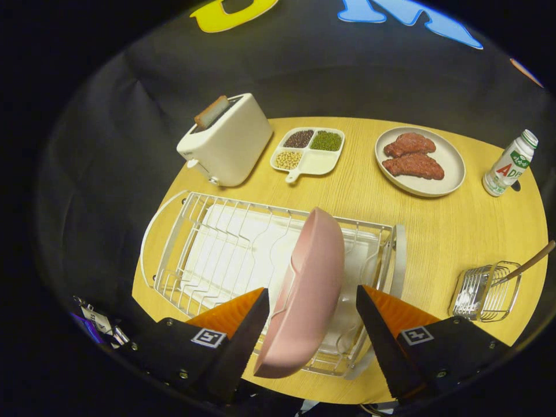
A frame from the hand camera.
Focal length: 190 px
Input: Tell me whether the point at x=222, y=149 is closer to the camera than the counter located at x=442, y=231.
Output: no
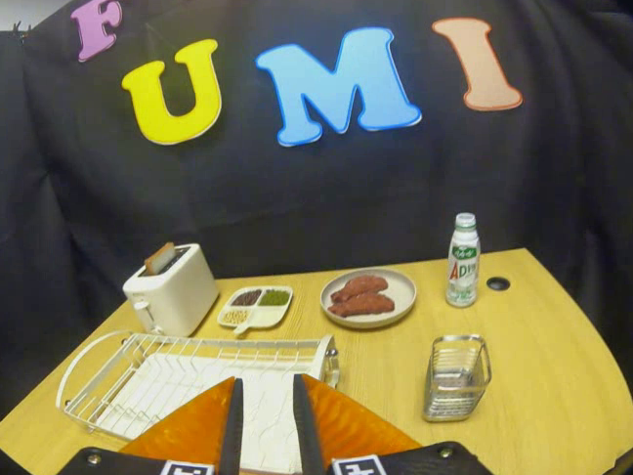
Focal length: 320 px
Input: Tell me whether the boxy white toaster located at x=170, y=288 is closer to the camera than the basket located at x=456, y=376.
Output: no
